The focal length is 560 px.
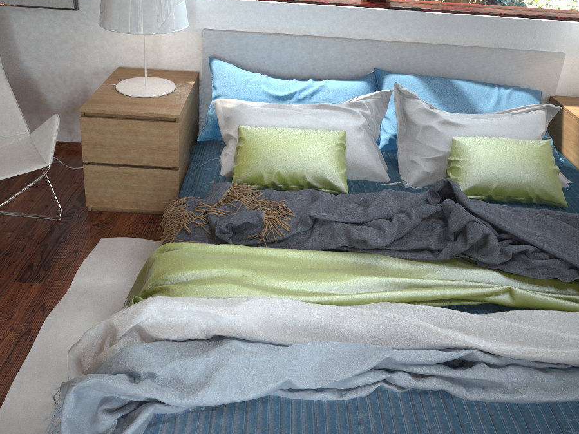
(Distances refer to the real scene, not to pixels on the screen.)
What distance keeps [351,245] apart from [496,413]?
2.05 ft

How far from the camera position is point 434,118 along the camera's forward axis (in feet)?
8.02

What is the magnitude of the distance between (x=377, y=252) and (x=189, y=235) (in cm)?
64

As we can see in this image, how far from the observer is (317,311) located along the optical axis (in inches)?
63.5

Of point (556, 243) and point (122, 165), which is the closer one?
point (556, 243)

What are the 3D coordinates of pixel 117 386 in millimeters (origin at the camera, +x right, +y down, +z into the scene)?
(-377, 363, 1307)

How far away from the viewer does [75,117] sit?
303 cm

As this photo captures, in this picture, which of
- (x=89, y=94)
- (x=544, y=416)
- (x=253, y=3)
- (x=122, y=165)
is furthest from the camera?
(x=89, y=94)

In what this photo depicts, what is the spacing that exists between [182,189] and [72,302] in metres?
0.63

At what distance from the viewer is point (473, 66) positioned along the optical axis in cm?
285

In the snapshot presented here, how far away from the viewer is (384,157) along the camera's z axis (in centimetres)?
264

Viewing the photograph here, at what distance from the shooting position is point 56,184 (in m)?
2.80

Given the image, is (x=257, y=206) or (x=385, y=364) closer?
(x=385, y=364)

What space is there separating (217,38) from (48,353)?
5.39ft

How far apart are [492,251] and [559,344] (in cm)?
31

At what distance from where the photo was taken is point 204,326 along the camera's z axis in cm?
154

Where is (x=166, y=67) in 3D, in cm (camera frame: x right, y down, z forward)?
(-65, -78, 288)

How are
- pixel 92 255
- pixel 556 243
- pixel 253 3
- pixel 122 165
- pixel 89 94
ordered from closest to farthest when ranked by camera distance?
pixel 556 243
pixel 92 255
pixel 122 165
pixel 253 3
pixel 89 94

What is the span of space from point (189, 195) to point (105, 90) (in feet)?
2.32

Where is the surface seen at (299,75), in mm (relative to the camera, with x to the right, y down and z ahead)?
(52, -737, 2867)

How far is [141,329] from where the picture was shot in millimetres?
1523

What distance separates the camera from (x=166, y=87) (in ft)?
8.55

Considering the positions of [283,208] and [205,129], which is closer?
[283,208]
